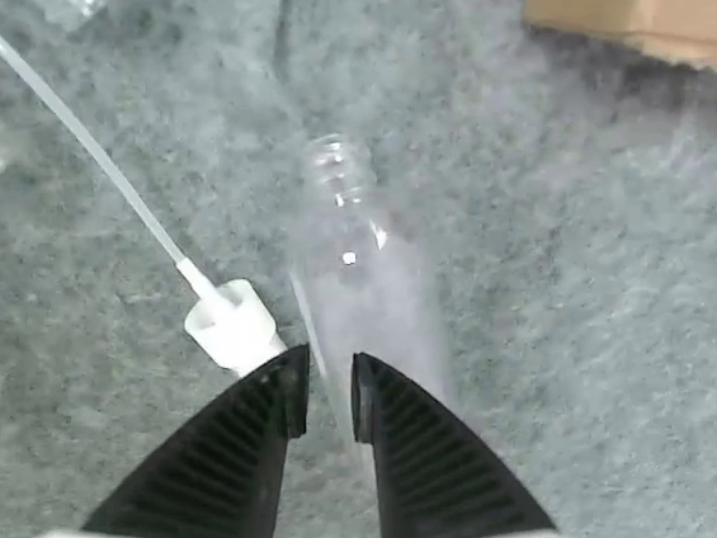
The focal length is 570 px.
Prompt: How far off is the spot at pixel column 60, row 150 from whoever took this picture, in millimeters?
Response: 160 mm

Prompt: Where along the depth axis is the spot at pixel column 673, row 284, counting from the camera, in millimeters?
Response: 218 mm

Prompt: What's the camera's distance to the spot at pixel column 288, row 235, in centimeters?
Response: 18.2 cm

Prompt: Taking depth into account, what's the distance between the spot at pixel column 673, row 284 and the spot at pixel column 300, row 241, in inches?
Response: 5.7 in

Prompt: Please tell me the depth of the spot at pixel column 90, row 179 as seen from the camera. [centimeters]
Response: 16.4 cm

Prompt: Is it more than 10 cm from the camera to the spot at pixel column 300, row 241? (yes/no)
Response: yes

